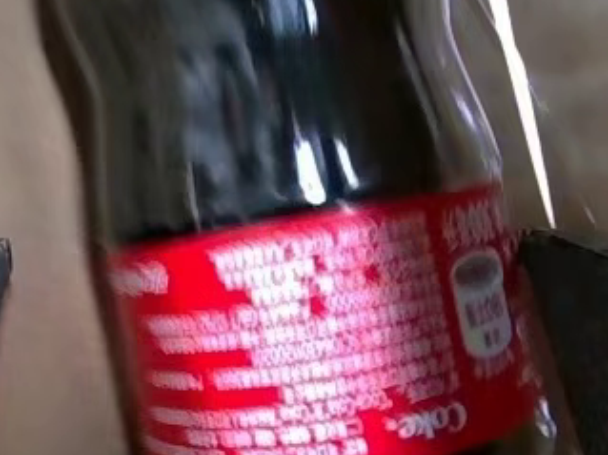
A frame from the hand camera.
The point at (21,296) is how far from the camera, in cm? Its depth is about 10.7 centimetres.
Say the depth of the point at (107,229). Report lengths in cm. That's 9.8 centimetres.
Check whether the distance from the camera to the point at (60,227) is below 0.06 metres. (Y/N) N.
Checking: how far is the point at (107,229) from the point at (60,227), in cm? Estimated: 1.9 centimetres.
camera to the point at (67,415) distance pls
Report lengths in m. Looks like 0.108 metres.
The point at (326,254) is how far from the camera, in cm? The depth is 9.3 centimetres.
